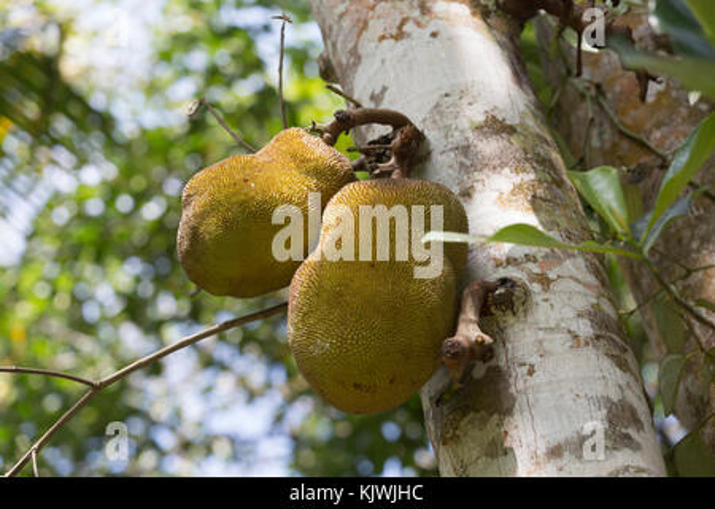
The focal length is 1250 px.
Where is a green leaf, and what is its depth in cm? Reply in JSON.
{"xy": [548, 240], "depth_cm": 145.2}
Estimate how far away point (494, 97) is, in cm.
182.7
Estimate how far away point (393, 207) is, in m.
1.60
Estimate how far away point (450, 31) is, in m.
1.93
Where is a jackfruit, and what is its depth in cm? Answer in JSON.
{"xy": [374, 303], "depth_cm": 151.8}
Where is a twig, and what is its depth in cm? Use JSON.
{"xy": [280, 66], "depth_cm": 197.8}
